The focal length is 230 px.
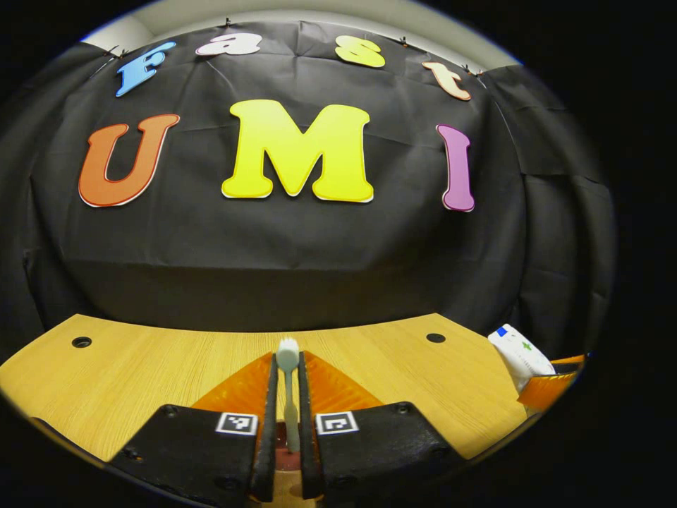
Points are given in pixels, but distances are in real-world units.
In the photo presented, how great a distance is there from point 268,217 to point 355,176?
0.765 ft

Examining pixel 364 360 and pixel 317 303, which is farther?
pixel 317 303

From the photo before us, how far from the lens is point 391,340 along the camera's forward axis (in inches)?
19.07

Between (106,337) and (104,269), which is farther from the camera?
(104,269)

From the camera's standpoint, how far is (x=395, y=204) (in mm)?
536

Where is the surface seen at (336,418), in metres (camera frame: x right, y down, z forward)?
(0.003, 0.067, 0.061)

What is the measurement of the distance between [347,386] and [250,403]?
0.046m

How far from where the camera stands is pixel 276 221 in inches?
17.87

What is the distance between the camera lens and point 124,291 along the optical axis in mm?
331

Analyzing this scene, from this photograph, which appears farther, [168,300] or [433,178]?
[433,178]

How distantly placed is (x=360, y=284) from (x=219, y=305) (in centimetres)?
32.3

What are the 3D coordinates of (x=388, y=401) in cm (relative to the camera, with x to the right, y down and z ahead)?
(9.3, 25.3, 27.4)

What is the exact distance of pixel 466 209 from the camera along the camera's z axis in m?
0.603

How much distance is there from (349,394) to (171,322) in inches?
19.50

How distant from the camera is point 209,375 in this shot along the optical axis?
279 mm

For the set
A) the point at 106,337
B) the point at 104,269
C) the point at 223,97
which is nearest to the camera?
the point at 106,337

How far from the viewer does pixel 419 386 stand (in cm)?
31.3

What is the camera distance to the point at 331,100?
0.480 metres

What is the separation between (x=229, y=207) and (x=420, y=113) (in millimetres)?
683

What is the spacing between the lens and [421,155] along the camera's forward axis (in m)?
0.559

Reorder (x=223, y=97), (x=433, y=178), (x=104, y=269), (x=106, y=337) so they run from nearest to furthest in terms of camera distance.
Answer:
(x=106, y=337) → (x=104, y=269) → (x=223, y=97) → (x=433, y=178)

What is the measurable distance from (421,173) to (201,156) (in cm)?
55.5

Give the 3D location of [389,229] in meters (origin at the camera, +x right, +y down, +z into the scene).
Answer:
(0.125, -0.066, 0.534)
